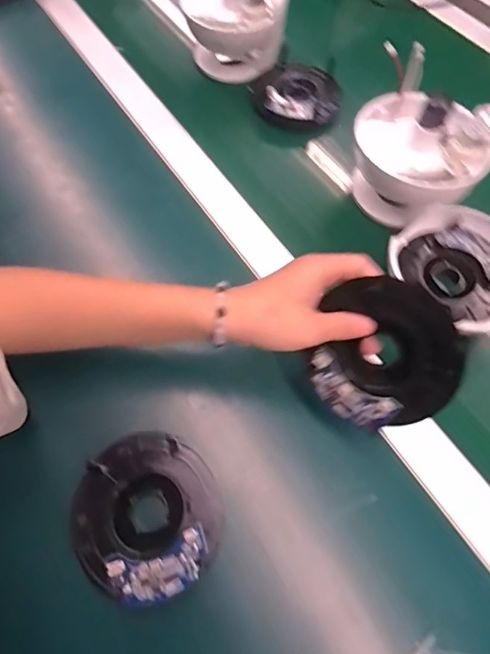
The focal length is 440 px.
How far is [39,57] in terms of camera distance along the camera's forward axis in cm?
54.9

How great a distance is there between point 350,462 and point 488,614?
0.400ft

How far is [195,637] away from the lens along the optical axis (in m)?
0.324

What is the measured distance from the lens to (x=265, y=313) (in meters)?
0.280

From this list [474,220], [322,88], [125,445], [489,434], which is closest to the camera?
[125,445]

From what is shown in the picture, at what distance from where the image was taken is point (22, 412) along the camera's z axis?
32.0cm

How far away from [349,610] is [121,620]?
15.7cm

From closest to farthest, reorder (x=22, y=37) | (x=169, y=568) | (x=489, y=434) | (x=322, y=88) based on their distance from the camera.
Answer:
(x=169, y=568) < (x=322, y=88) < (x=22, y=37) < (x=489, y=434)

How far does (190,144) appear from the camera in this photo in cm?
72.7

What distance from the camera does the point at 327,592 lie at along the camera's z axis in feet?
1.075

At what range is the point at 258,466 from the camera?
364 mm

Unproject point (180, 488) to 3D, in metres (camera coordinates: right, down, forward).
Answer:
(-0.047, 0.112, 0.325)

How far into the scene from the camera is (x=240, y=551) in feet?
1.126

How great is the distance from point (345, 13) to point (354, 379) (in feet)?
2.182

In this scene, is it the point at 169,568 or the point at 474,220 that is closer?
the point at 169,568

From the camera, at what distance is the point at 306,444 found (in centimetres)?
36.5

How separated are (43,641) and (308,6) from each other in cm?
93.7

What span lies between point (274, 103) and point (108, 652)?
1.679ft

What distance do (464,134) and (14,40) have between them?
1.936ft

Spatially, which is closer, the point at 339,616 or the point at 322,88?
the point at 339,616

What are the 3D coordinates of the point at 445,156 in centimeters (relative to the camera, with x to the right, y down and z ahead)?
(17.7, -15.4, 38.9)

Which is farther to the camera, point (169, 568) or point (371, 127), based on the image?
point (371, 127)

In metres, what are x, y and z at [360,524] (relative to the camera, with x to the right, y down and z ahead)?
(0.082, 0.140, 0.342)
